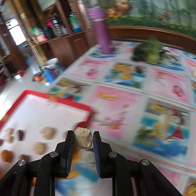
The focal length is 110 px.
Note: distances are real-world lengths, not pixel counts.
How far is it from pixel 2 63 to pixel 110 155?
187.12 inches

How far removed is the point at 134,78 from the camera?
12.18 inches

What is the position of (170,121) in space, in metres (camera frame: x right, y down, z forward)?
(0.161, 0.046, 0.192)

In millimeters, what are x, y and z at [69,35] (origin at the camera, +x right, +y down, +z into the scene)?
(-348, -848, 1235)

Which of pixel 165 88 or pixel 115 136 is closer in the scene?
pixel 115 136

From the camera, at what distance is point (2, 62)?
2.789 metres

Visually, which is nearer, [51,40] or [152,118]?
[152,118]

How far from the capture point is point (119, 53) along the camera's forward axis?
0.444 m

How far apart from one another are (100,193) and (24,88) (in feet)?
8.342

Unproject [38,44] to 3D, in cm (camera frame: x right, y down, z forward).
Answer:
(-99.9, -97.4, 151.3)

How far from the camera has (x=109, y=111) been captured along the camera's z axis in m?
0.244

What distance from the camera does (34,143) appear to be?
20.1cm

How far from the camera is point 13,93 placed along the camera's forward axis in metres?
2.020

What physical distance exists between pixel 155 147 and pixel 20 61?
12.625 ft

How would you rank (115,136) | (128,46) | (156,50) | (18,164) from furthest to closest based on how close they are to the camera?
(128,46)
(156,50)
(115,136)
(18,164)

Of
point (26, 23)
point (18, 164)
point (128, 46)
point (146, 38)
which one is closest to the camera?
point (18, 164)

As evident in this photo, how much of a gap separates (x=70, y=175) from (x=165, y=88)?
306 mm

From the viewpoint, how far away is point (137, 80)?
0.300 metres

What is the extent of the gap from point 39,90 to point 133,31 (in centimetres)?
178.9

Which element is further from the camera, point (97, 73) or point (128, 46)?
point (128, 46)

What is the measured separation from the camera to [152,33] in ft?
2.922

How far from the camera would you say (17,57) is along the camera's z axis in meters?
2.567

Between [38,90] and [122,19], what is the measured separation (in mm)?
1784
